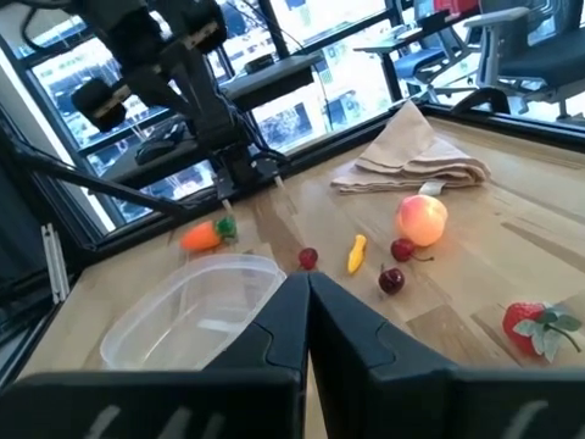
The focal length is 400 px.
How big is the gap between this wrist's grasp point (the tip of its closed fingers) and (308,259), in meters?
0.337

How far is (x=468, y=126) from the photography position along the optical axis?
0.631m

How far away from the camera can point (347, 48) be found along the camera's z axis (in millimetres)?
3317

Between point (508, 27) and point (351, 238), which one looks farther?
point (508, 27)

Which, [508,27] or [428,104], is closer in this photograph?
[428,104]

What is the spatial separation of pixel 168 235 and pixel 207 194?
11.4 cm

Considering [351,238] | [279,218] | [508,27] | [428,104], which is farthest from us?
[508,27]

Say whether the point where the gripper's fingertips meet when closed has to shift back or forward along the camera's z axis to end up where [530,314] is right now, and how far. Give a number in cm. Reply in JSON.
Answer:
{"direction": "forward", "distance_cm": 14.7}

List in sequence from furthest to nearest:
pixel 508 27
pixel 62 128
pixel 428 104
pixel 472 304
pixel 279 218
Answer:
pixel 62 128
pixel 508 27
pixel 428 104
pixel 279 218
pixel 472 304

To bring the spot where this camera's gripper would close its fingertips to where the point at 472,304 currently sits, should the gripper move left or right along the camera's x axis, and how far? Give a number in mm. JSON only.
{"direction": "right", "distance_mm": 134}

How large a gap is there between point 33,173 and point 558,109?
7.745 feet

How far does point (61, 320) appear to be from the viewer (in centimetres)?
57.2

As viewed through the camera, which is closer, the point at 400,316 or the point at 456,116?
the point at 400,316

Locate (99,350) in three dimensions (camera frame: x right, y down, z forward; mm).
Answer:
(-228, 155, 453)

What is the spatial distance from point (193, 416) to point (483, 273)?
34.7cm

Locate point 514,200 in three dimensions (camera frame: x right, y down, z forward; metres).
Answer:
(0.224, -0.019, 0.411)

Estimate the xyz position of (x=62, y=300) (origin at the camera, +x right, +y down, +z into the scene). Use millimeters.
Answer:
(-385, 136, 640)

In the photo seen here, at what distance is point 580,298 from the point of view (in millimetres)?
284

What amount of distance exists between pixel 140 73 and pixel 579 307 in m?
0.439

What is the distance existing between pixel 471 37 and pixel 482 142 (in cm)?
262.0

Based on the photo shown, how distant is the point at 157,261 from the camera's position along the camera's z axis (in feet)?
2.070

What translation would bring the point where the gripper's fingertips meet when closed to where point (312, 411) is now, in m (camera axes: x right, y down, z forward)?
(0.009, 0.117, 0.171)

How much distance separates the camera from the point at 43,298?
70.8cm

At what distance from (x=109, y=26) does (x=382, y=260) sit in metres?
0.367

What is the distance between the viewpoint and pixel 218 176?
0.791 meters

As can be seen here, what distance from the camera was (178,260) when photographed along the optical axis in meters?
0.603

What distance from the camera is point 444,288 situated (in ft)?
1.118
